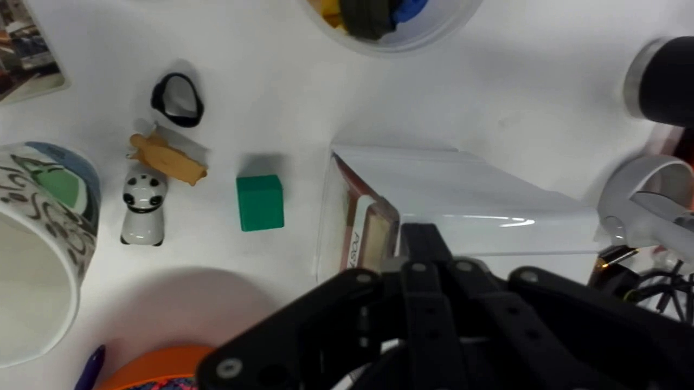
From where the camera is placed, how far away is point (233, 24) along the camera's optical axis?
9.83 inches

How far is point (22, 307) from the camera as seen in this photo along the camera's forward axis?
7.80 inches

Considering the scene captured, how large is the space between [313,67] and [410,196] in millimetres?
128

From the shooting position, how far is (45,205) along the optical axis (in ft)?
0.593

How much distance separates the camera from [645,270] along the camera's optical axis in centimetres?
46.3

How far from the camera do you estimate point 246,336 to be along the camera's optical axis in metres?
0.095

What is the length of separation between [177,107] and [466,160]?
206 millimetres

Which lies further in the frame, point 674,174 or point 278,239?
point 674,174

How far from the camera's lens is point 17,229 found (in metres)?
0.248

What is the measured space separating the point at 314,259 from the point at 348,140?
10.3 cm

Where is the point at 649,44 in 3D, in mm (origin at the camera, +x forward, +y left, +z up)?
(346, -260, 134)

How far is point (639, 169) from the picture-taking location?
380 millimetres

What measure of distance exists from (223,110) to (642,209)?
37.0 cm

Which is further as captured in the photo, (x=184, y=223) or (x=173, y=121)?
(x=184, y=223)

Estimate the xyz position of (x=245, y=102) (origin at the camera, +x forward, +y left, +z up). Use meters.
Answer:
(0.270, 0.071, 0.065)

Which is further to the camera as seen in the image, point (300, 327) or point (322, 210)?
point (322, 210)

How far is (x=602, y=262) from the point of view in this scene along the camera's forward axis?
422 mm

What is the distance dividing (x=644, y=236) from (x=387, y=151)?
0.842ft

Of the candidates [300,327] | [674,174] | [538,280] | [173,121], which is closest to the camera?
[300,327]

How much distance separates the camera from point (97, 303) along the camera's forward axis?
11.49 inches

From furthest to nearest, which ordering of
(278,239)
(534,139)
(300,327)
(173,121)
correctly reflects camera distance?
(534,139) → (278,239) → (173,121) → (300,327)

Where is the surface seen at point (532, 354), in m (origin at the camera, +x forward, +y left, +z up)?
(0.081, -0.037, -0.032)

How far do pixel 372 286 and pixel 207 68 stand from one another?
0.661ft
